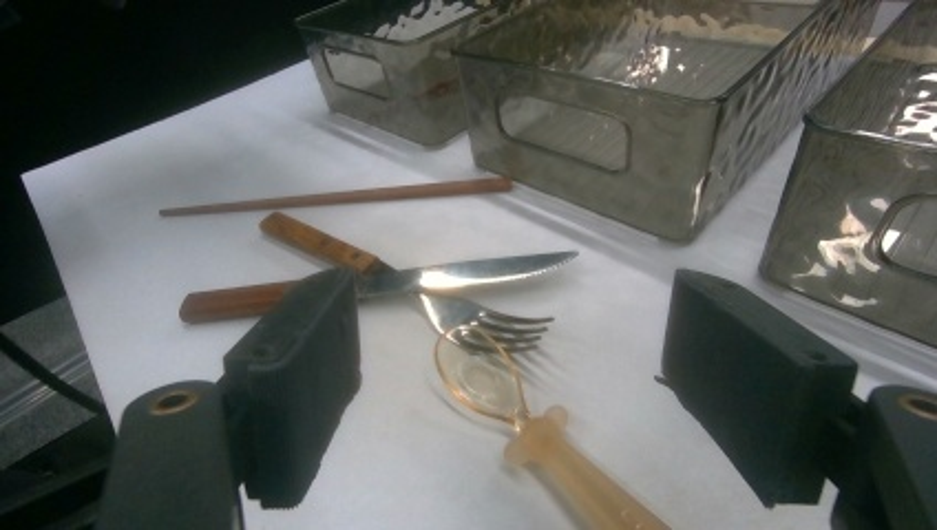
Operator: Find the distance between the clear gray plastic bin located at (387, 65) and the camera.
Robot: 32.1 centimetres
